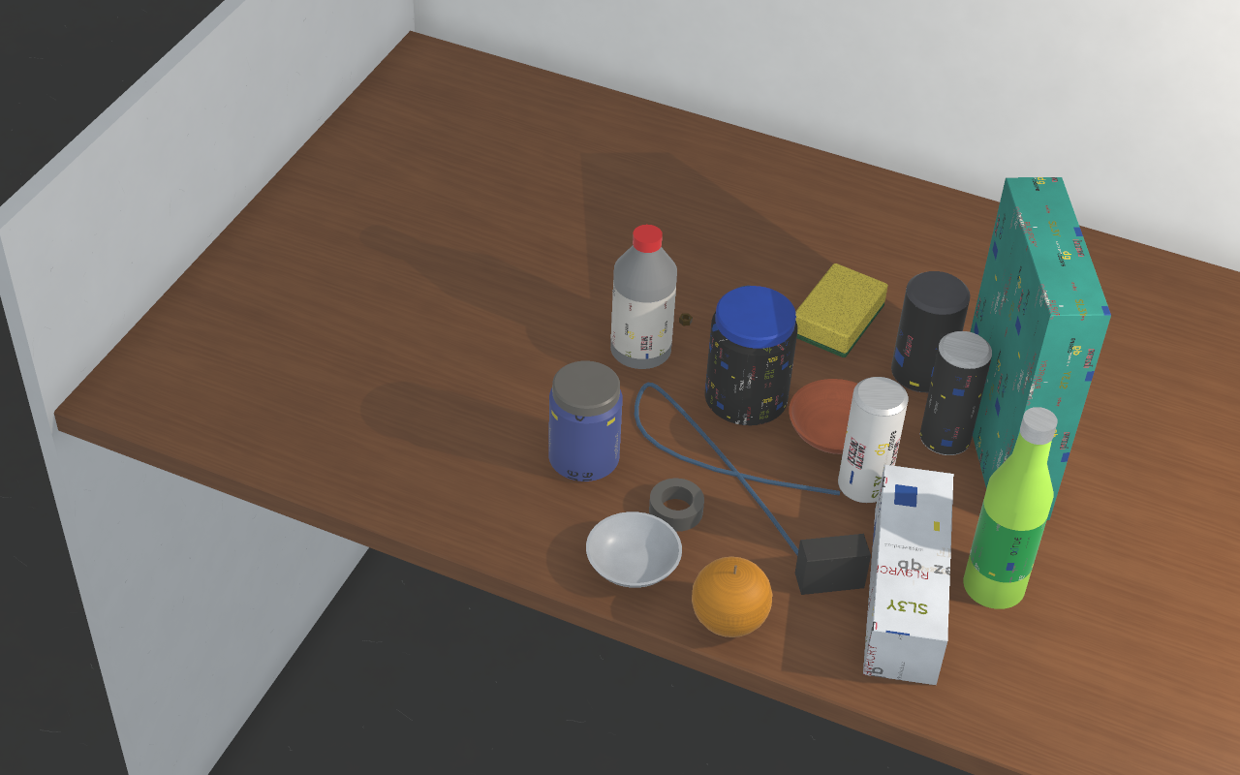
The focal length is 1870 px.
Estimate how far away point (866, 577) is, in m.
1.793
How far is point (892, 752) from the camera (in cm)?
265.2
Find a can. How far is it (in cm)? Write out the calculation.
Pixel: (927, 325)
Edges: (919, 392), (942, 272)
Span in pixels = √((942 − 919)² + (392 − 272)²) = 122 px
Actual span ≈ 13.3 cm
Distance from the camera = focal length × actual span / span in pixels = 1870 × 13.3 / 122 = 203.9 cm
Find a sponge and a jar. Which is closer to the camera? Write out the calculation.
Sponge: pixel (840, 309), depth ≈ 203.9 cm
Jar: pixel (585, 420), depth ≈ 182.4 cm
Compare the depths: 182.4 < 203.9
Closer: jar
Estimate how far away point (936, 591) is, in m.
1.718
